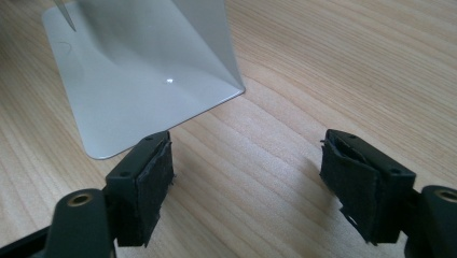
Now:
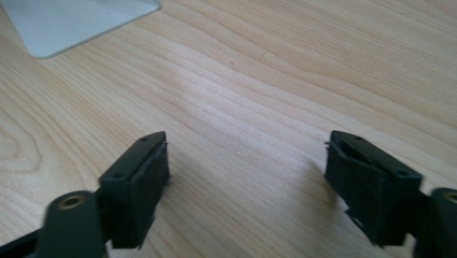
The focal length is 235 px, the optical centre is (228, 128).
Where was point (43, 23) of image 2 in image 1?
[103, 101]
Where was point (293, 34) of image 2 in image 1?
[426, 154]
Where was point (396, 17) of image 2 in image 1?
out of view
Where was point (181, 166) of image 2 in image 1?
moved
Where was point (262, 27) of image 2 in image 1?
[380, 137]
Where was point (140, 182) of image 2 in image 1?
on the gripper
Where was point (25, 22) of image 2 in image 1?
[82, 98]
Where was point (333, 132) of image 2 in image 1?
on the gripper
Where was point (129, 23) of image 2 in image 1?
[206, 111]
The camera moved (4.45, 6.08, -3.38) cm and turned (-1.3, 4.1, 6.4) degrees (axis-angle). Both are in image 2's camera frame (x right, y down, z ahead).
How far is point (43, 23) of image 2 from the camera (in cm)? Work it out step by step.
Same point in image 1: (103, 101)
Lens distortion: small
Without the rotation = (103, 101) rotated by (1.3, -4.1, -6.4) degrees = (78, 110)
Shift in y = 110 - 23 = 87 px
Pixels from centre = 110 - 128 = -18 px
Depth = (focal length * move down - pixels from centre * move ahead) / shift = (235 * 6.08 - (-18) * (-3.38)) / 87 = (1428.8 - 60.84) / 87 = 1367.96 / 87 = 15.7 cm
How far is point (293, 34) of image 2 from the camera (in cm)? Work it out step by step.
Same point in image 1: (426, 154)
Lens distortion: small
Without the rotation = (426, 154) rotated by (1.3, -4.1, -6.4) degrees = (400, 127)
Shift in x = 400 - 293 = 107 px
Pixels from centre = 400 - 228 = 172 px
Depth = (focal length * move right - pixels from centre * move ahead) / shift = (235 * 4.45 - 172 * (-3.38)) / 107 = (1045.75 - (-581.36)) / 107 = 1627.11 / 107 = 15.2 cm
